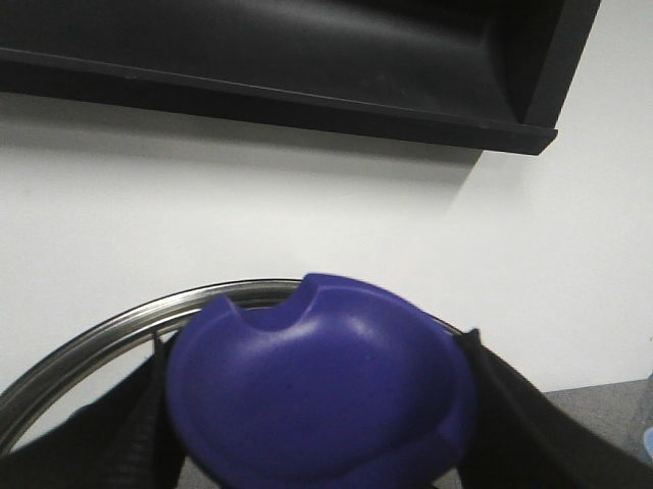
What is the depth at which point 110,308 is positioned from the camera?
1.284ft

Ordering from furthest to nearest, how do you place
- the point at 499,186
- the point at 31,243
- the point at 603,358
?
the point at 603,358, the point at 499,186, the point at 31,243

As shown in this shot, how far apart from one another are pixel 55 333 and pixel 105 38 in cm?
22.6

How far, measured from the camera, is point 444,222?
1.608ft

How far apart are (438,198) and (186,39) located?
0.893 feet

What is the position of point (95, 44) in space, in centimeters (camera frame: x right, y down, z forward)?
(-12.9, -10.1, 28.4)

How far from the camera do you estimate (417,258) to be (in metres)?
0.49

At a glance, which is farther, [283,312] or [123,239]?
[123,239]

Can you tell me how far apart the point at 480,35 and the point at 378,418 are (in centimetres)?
39.1

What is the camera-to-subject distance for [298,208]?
42.5cm

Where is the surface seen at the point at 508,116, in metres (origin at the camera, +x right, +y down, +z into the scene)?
(0.148, -0.088, 0.411)

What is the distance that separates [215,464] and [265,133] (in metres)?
0.33

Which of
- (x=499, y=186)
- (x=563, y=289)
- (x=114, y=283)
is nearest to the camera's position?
(x=114, y=283)

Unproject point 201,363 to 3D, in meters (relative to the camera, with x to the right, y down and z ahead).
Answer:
(-0.023, 0.026, 0.094)

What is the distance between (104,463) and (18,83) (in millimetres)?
263

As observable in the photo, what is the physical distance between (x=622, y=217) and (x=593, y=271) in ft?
0.23

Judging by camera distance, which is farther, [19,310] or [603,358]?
[603,358]

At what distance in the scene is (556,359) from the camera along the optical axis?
612 millimetres

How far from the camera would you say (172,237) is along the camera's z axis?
390 mm

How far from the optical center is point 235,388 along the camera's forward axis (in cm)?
9.5

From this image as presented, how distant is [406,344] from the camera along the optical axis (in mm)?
105

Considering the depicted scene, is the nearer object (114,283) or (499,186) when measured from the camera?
(114,283)

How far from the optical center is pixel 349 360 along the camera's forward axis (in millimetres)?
103
